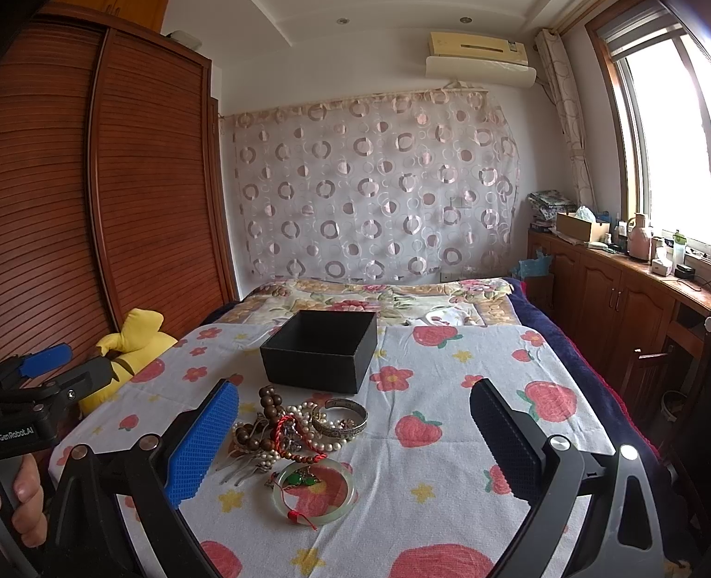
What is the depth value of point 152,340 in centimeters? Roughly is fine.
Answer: 67 cm
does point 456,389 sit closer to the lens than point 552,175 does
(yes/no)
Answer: Yes
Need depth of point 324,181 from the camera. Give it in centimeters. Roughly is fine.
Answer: 211 cm
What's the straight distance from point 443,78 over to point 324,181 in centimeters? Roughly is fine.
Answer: 130 cm
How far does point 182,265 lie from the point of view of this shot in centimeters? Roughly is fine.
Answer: 109 cm
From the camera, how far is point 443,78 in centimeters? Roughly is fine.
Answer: 173 cm
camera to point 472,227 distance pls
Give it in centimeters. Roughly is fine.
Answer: 205 cm
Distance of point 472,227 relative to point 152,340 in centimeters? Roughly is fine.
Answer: 212 cm
